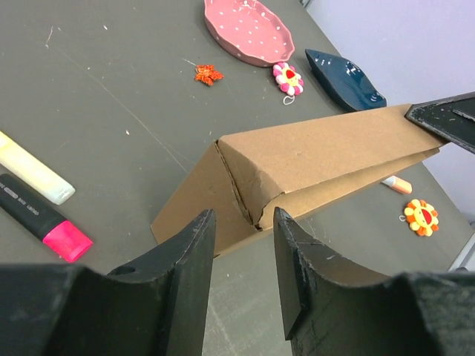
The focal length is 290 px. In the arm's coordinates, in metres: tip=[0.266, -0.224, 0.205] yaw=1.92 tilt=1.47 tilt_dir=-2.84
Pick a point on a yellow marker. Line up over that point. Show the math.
Yellow marker: pixel (15, 159)
Where the gripper would land: (163, 291)
Error right in the image ~ -0.163 m
Error up in the image ~ 0.101 m
Image right, in the arm's axes = (cos(yaw), sin(yaw)) = (cos(1.92), sin(1.92)) = (-0.342, 0.940)
Image up, in the arm's axes = (-sin(yaw), cos(yaw)) = (-0.940, -0.342)
Move = error right * image right + error up * image up = -0.163 * (-0.342, 0.940) + 0.101 * (-0.940, -0.342) = (-0.039, -0.188) m
New position = tip + move = (0.266, -0.224) + (-0.039, -0.188) = (0.227, -0.412) m
Distance to move = sqrt((-0.039)**2 + (-0.188)**2) = 0.192 m
Lined up already (within 0.02 m)? 0.192 >= 0.02, so no
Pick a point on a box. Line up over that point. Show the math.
Box: pixel (297, 167)
Where the gripper would land: (163, 291)
Error right in the image ~ 0.032 m
Error up in the image ~ 0.035 m
Image right, in the arm's axes = (cos(yaw), sin(yaw)) = (cos(1.92), sin(1.92)) = (-0.342, 0.940)
Image up, in the arm's axes = (-sin(yaw), cos(yaw)) = (-0.940, -0.342)
Move = error right * image right + error up * image up = 0.032 * (-0.342, 0.940) + 0.035 * (-0.940, -0.342) = (-0.044, 0.018) m
New position = tip + move = (0.266, -0.224) + (-0.044, 0.018) = (0.222, -0.206) m
Distance to move = sqrt((-0.044)**2 + 0.018**2) = 0.048 m
Lined up already (within 0.02 m)? 0.048 >= 0.02, so no
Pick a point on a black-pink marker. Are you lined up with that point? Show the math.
Black-pink marker: pixel (20, 202)
Where the gripper would land: (163, 291)
Error right in the image ~ -0.145 m
Error up in the image ~ 0.059 m
Image right, in the arm's axes = (cos(yaw), sin(yaw)) = (cos(1.92), sin(1.92)) = (-0.342, 0.940)
Image up, in the arm's axes = (-sin(yaw), cos(yaw)) = (-0.940, -0.342)
Move = error right * image right + error up * image up = -0.145 * (-0.342, 0.940) + 0.059 * (-0.940, -0.342) = (-0.006, -0.156) m
New position = tip + move = (0.266, -0.224) + (-0.006, -0.156) = (0.260, -0.380) m
Distance to move = sqrt((-0.006)**2 + (-0.156)**2) = 0.156 m
Lined up (within 0.02 m)? 0.156 >= 0.02, so no
